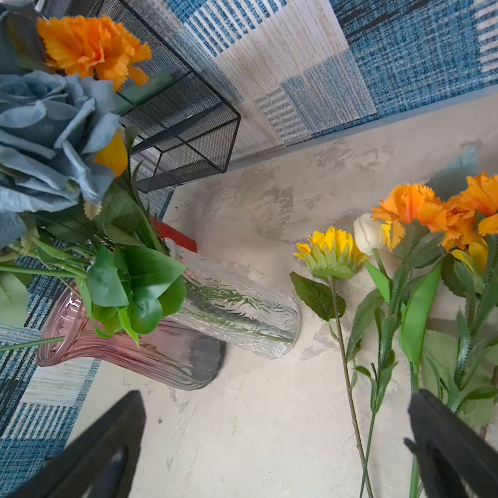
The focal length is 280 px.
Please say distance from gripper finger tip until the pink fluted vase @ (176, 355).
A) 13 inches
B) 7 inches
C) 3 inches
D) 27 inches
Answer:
A)
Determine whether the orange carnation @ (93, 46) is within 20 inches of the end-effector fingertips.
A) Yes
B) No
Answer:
A)
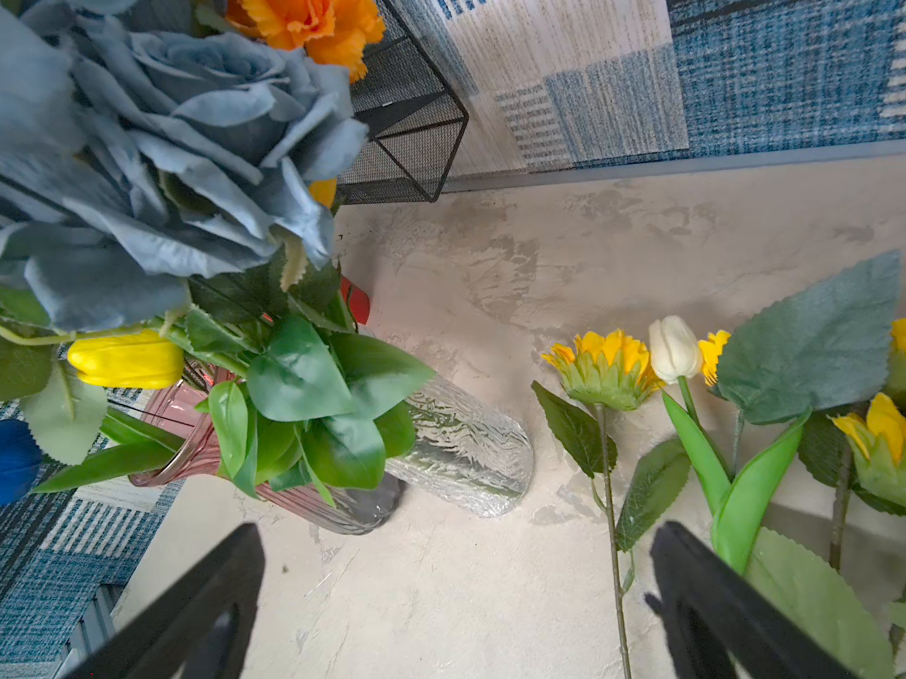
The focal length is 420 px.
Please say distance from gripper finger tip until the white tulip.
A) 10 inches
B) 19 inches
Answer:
A)
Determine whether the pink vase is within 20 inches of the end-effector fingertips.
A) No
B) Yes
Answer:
B)
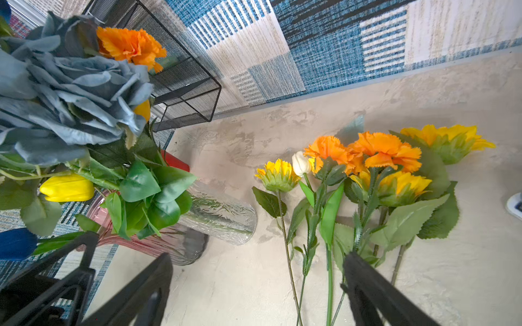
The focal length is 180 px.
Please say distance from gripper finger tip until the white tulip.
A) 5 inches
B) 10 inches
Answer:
B)
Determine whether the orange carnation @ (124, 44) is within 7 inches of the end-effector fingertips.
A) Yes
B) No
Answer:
B)
